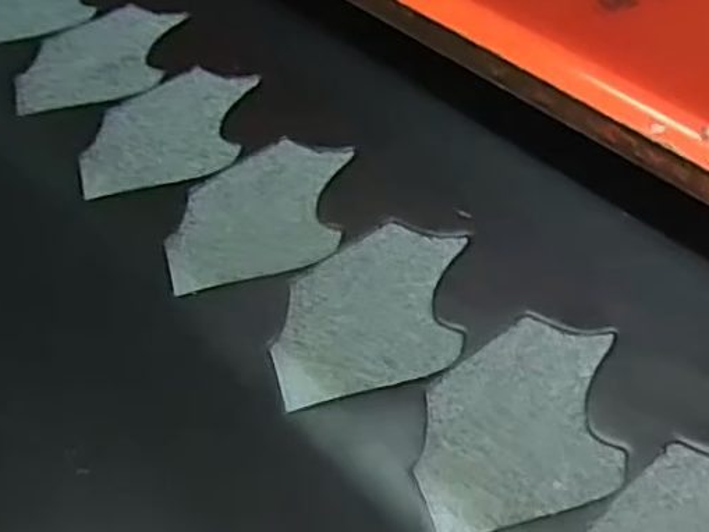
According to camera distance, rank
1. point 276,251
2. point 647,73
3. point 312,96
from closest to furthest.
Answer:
1. point 647,73
2. point 276,251
3. point 312,96

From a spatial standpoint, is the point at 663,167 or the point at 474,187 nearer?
the point at 663,167

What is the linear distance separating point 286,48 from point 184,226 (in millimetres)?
168

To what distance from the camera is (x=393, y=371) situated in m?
0.44

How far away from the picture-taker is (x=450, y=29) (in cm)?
51.1

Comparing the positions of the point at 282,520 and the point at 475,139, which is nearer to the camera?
the point at 282,520

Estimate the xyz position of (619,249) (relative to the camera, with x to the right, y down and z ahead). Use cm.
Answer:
(15.9, -1.0, 47.7)

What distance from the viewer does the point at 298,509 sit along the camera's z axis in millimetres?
401

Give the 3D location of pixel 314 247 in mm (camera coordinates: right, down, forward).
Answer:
(-25, -11, 494)

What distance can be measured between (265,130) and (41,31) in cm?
21.3

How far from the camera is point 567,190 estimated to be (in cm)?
49.7

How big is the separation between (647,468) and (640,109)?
200mm

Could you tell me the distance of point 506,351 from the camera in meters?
0.44

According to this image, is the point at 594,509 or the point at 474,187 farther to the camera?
the point at 474,187

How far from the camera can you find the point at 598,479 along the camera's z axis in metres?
0.40

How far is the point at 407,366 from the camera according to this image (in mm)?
439

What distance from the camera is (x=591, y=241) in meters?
0.48

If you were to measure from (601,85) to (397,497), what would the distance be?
0.26 m

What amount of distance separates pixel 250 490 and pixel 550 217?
238mm

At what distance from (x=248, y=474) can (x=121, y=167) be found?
230mm

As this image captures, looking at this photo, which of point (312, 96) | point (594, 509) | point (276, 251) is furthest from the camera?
point (312, 96)

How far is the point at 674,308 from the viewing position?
45.2 centimetres

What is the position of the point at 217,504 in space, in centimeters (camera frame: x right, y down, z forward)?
(-6.8, 11.9, 40.5)
